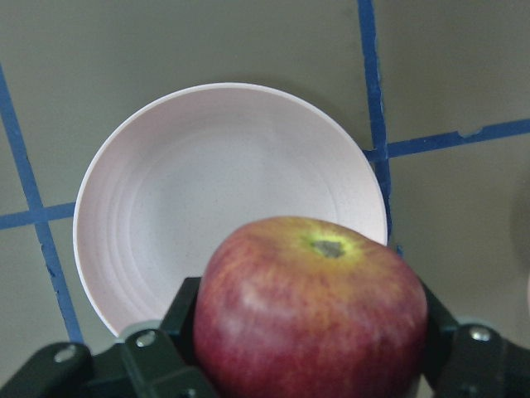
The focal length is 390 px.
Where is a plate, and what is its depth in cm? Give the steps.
Location: (214, 157)
Edge pixels: (73, 238), (354, 142)
Size in the image = √((354 - 73)² + (238 - 142)²) = 297 px
Physical size ≈ 19.0 cm
Depth = focal length × physical size / size in the image = 390 × 19.0 / 297 = 24.9 cm
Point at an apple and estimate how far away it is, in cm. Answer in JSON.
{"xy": [310, 310], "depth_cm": 10.5}
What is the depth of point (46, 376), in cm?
8.9
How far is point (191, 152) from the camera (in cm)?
26.3
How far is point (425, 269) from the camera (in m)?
0.288
